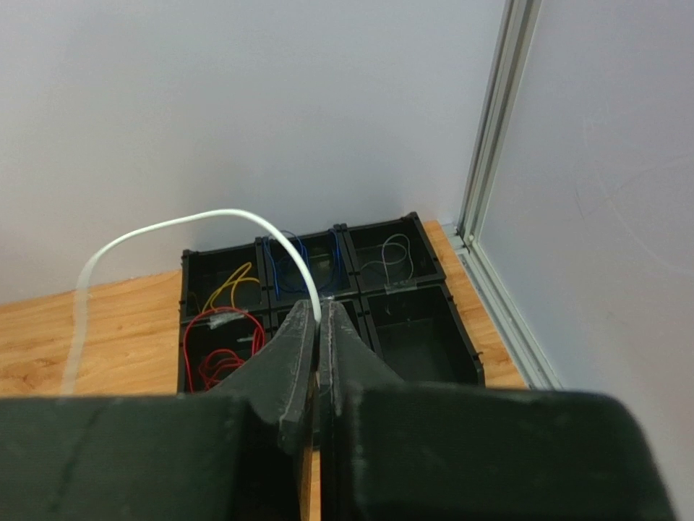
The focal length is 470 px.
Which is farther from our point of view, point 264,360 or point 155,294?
point 155,294

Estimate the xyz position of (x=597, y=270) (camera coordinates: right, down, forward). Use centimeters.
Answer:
(28.9, 1.1, 55.7)

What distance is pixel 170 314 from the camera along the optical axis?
711 mm

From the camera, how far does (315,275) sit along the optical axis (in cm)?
75.4

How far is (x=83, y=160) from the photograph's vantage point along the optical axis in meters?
0.582

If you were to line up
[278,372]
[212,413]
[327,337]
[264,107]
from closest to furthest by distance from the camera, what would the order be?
[212,413] < [278,372] < [327,337] < [264,107]

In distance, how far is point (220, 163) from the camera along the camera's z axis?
0.639m

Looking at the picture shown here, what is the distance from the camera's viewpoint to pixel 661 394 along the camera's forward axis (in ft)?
1.641

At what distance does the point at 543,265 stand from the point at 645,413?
218mm

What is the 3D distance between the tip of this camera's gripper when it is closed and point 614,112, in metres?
0.468

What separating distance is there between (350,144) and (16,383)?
59.1cm

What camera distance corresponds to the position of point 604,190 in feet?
1.710

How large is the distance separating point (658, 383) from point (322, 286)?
44.1cm

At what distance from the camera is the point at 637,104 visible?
1.497 ft

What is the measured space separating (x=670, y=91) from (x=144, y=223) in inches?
25.49

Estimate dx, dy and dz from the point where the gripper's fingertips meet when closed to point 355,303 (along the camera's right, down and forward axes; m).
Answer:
(0.021, 0.040, 0.474)

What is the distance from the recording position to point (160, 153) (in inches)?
23.76

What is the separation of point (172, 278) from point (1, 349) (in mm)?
271

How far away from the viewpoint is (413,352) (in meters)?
0.661

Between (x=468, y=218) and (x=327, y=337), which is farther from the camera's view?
(x=468, y=218)

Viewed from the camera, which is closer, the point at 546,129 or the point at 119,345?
the point at 546,129

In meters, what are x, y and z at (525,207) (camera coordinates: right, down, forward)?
(0.252, -0.076, 0.678)

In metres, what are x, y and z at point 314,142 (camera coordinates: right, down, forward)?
(-0.046, -0.166, 0.655)

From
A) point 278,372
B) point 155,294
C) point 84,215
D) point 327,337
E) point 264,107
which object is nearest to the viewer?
point 278,372

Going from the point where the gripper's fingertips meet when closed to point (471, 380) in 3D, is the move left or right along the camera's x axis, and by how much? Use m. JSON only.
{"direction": "right", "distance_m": 0.162}

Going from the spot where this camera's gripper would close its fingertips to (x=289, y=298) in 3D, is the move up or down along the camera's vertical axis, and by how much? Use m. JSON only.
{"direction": "down", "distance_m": 0.042}

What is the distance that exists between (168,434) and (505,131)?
72.6 centimetres
